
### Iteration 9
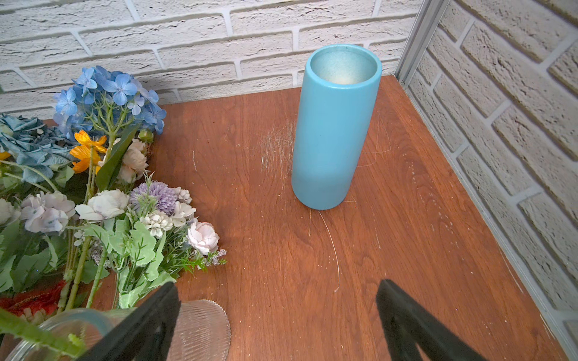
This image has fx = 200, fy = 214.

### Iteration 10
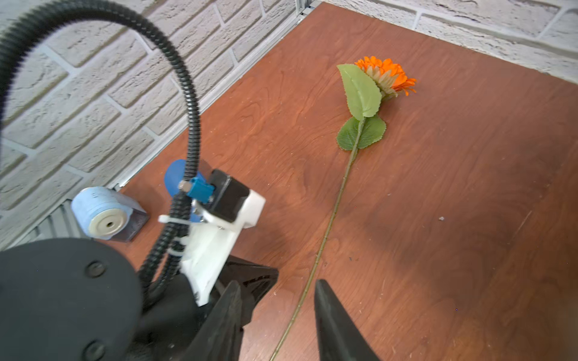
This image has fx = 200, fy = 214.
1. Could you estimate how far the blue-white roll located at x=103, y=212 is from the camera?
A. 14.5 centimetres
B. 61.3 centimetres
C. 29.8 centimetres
C.
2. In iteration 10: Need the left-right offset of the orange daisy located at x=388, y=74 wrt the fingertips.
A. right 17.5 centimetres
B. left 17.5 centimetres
A.
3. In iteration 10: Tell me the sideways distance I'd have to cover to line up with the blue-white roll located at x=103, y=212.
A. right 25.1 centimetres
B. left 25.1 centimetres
B.
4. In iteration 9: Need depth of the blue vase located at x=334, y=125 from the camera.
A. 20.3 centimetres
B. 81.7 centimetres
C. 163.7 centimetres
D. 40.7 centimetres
A.
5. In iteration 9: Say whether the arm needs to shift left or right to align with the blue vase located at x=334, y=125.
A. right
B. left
A.
